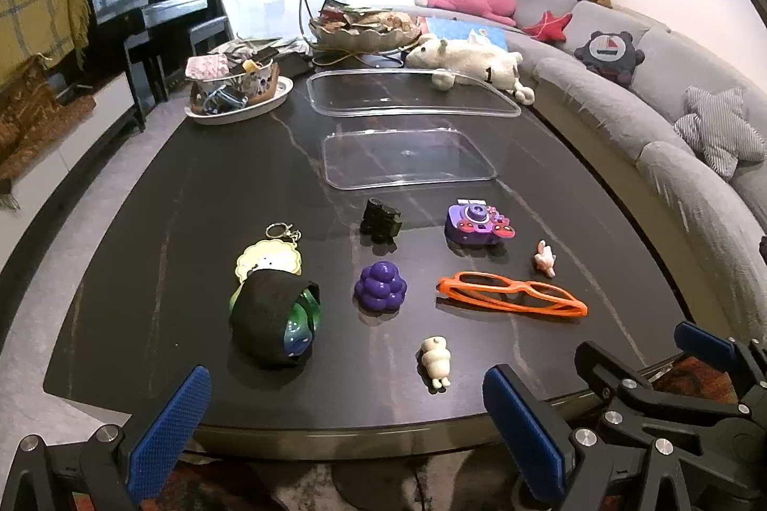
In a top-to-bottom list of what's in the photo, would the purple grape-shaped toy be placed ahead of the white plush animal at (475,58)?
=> No.
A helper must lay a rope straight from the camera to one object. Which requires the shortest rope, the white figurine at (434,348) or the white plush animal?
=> The white figurine.
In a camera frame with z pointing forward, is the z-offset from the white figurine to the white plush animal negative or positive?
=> Positive.
